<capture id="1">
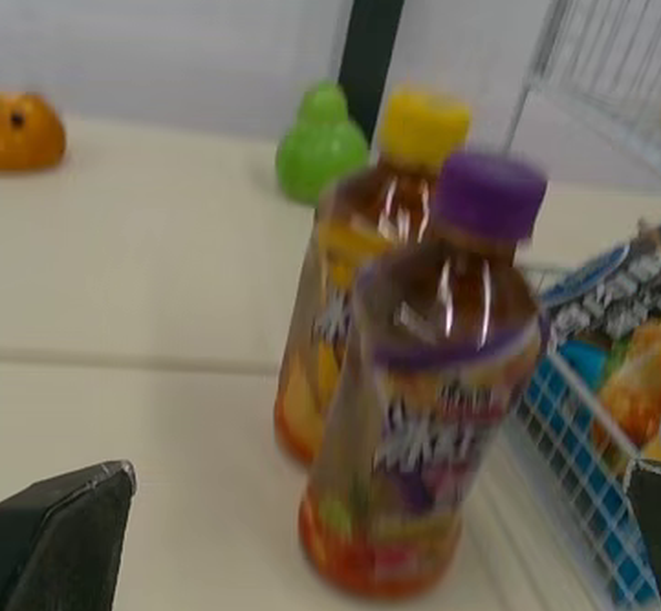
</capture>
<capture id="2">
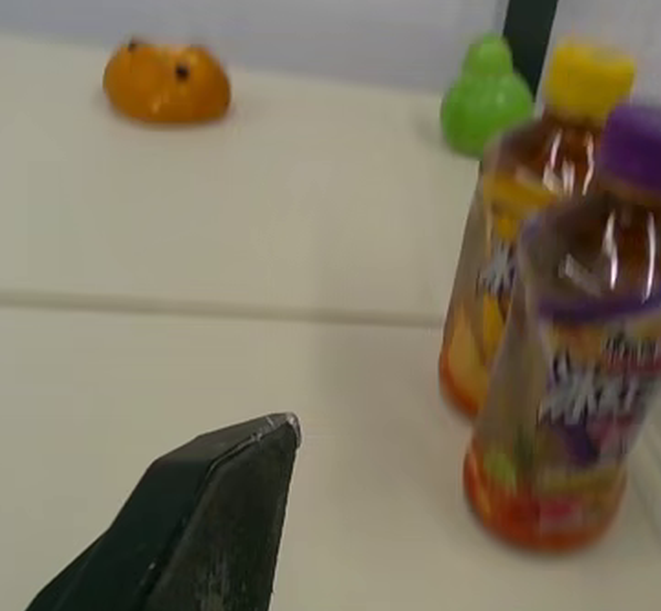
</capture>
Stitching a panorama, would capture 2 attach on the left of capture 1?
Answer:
Yes
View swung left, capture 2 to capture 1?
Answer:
No
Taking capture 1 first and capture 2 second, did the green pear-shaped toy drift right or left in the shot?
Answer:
Right
